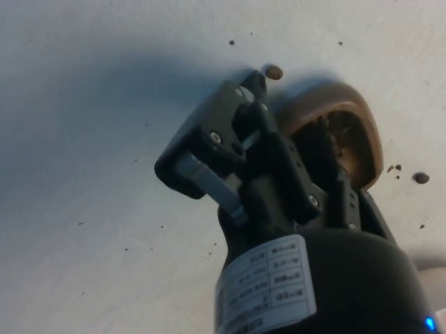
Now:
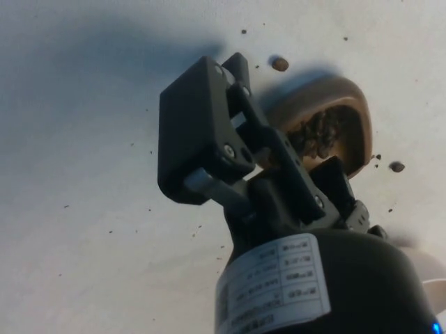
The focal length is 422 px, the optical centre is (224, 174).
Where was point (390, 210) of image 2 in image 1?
[422, 226]
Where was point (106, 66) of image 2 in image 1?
[102, 84]
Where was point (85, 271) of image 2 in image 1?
[106, 289]
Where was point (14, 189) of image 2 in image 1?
[30, 207]
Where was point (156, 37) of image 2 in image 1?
[146, 52]
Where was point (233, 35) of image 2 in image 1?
[222, 47]
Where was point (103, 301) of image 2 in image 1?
[128, 322]
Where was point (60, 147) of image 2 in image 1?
[68, 165]
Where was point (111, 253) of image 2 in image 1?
[130, 272]
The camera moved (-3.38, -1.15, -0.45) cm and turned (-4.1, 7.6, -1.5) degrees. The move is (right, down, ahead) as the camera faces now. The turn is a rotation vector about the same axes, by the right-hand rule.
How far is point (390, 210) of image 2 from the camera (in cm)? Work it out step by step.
Same point in image 1: (422, 226)
Lens distortion: small
Corrected for the turn = (422, 226) rotated by (4.1, -7.6, 1.5) degrees = (355, 198)
Parallax in x = 355 - 390 = -35 px
Pixels from centre = 355 - 224 = 131 px
Depth = (focal length * move right - pixels from centre * move ahead) / parallax = (422 * (-3.38) - 131 * (-0.45)) / (-35) = (-1426.36 - (-58.95)) / (-35) = -1367.41 / (-35) = 39.1 cm
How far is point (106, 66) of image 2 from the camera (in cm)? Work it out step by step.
Same point in image 1: (102, 84)
Lens distortion: small
Corrected for the turn = (102, 84) rotated by (4.1, -7.6, 1.5) degrees = (39, 42)
Parallax in x = 39 - 106 = -67 px
Pixels from centre = 39 - 224 = -185 px
Depth = (focal length * move right - pixels from centre * move ahead) / parallax = (422 * (-3.38) - (-185) * (-0.45)) / (-67) = (-1426.36 - 83.25) / (-67) = -1509.61 / (-67) = 22.5 cm
